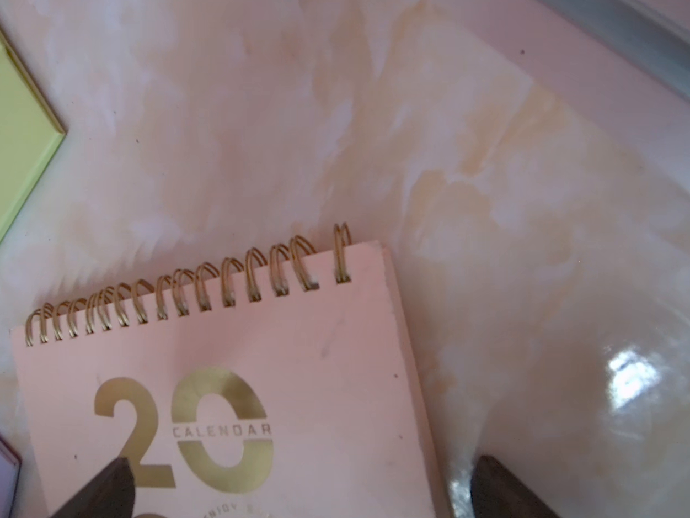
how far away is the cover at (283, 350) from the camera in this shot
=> Approximately 9.7 cm
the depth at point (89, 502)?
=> Approximately 7.2 cm
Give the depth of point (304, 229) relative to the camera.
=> Approximately 10.6 cm
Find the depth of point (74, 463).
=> Approximately 12.6 cm
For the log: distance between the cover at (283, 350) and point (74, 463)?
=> Approximately 10.3 cm
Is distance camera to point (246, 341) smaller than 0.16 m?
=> Yes
